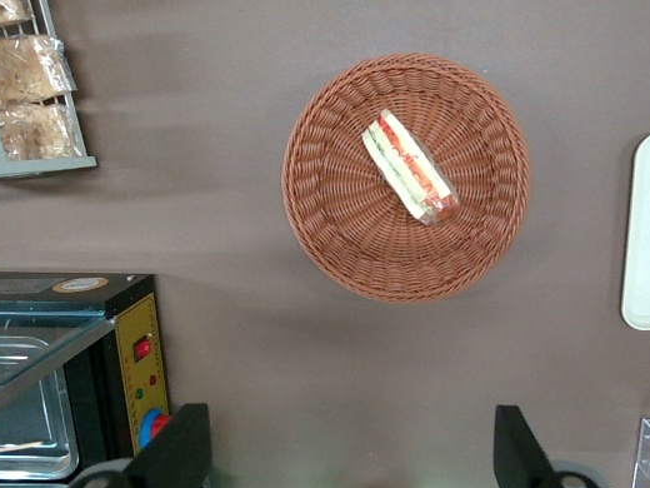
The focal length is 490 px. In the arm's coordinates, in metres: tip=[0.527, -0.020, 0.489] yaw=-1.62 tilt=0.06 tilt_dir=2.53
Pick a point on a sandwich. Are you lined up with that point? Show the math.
Sandwich: pixel (410, 169)
Spot straight below the gripper: (393, 216)
Gap right in the image ≈ 0.022 m
Gap up in the image ≈ 0.063 m
Image right, in the arm's axes = (cos(yaw), sin(yaw)) = (cos(-1.62), sin(-1.62)) = (-0.049, -0.999)
Image up, in the arm's axes = (-sin(yaw), cos(yaw)) = (0.999, -0.049)
Move = gap right * image right + gap up * image up = 0.022 * (-0.049, -0.999) + 0.063 * (0.999, -0.049) = (0.062, -0.025) m
New position = tip + move = (0.527, -0.020) + (0.062, -0.025) = (0.589, -0.045) m
Length of the move = sqrt(0.062^2 + (-0.025)^2) = 0.067 m
Lined up (within 0.02 m)? 0.067 >= 0.02, so no
